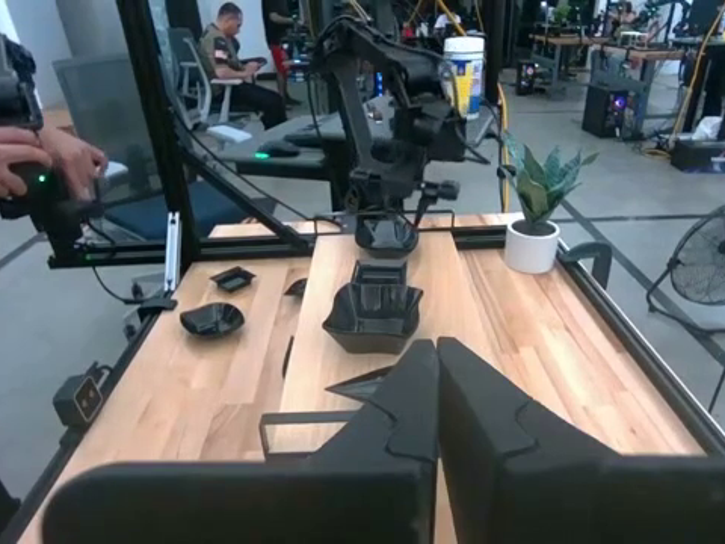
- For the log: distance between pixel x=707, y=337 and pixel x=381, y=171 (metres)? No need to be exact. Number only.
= 2.0
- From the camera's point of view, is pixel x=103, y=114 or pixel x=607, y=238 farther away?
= pixel x=607, y=238
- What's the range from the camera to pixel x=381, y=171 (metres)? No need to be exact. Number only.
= 0.8
